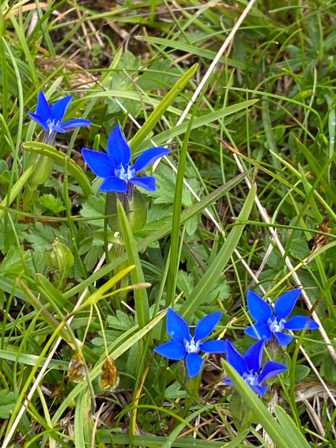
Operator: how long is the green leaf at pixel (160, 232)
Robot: 5.5 cm
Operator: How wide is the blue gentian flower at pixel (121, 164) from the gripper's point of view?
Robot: 1.9 cm
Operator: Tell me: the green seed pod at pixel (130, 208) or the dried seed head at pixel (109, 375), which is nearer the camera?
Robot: The dried seed head
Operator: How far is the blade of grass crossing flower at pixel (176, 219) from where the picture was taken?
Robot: 17.6 cm
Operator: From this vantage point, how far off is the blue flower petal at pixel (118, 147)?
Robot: 17.5 cm
